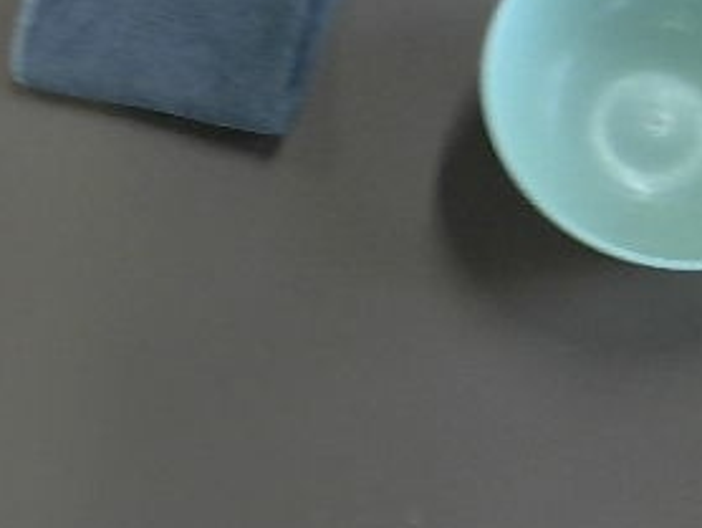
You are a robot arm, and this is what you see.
(1) How far apart are the spot at x=291, y=329 and the spot at x=400, y=291 in real space, point to point?
Solution: 4.5 cm.
(2) Please determine how far apart the spot at x=162, y=130 and the spot at x=117, y=11 are.
Solution: 5.5 cm.
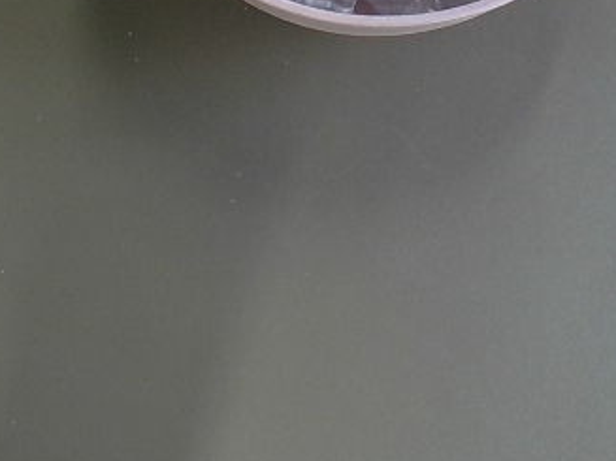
(3) How far apart are the spot at x=225, y=213 and the spot at x=341, y=46 in real space, point to point?
Solution: 8.8 cm.
(4) Please determine how far apart the spot at x=349, y=23 and the spot at x=183, y=258 are.
Solution: 13.5 cm.
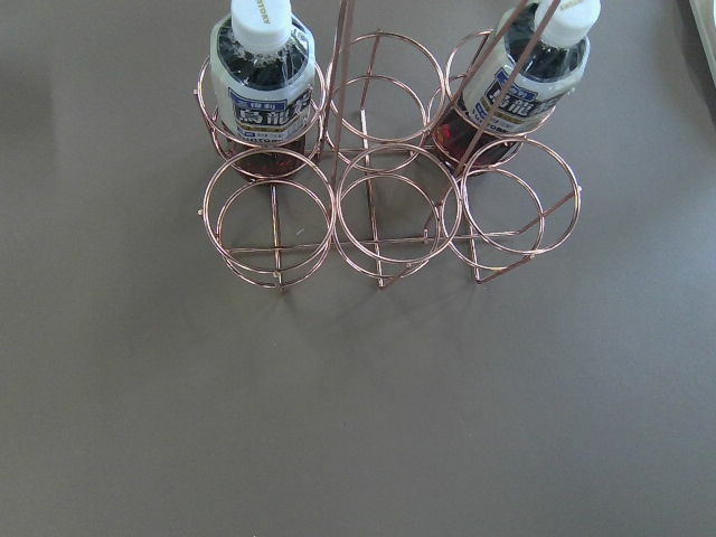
(5) How far apart are the spot at x=116, y=454 and the spot at x=39, y=102 in real space, point to point?
Solution: 30.9 cm.
(6) Please determine how far apart the spot at x=597, y=247 and the spot at x=679, y=248 are.
Solution: 8.4 cm.
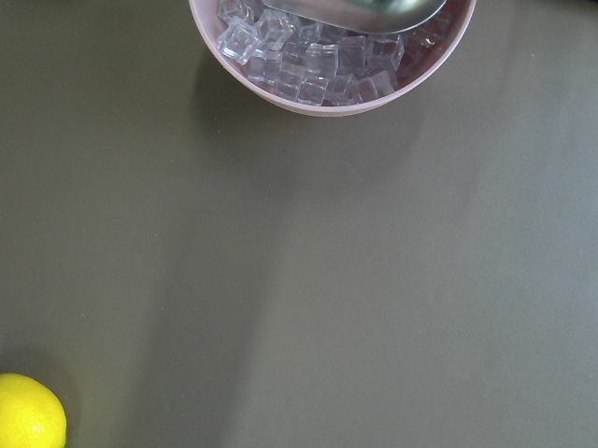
(7) How far apart are the spot at x=548, y=51 and the spot at x=287, y=134 in real space, point to point?
Solution: 24.4 cm.
(8) Please determine how far apart the spot at x=78, y=154 and the spot at x=127, y=326 are.
Solution: 16.1 cm.
